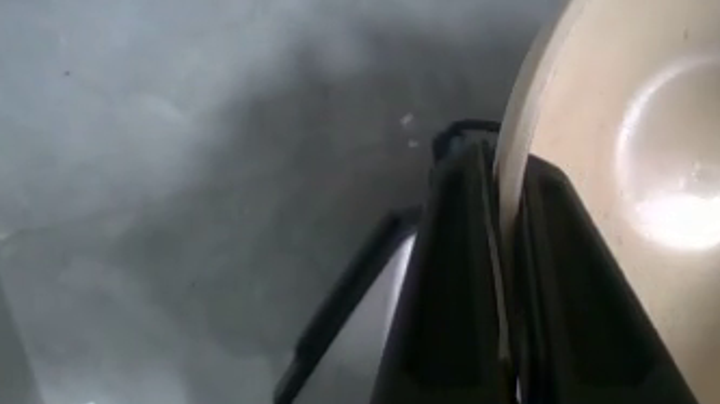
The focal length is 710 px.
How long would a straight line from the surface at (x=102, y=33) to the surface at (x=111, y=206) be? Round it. Estimated: 15 centimetres.
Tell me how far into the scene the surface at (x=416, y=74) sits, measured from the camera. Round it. Estimated at 64 centimetres.
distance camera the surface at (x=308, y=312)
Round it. About 69 centimetres.
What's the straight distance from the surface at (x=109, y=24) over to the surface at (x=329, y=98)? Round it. roughly 19 centimetres
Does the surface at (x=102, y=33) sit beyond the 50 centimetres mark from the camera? yes
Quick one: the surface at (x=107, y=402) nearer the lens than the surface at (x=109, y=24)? no
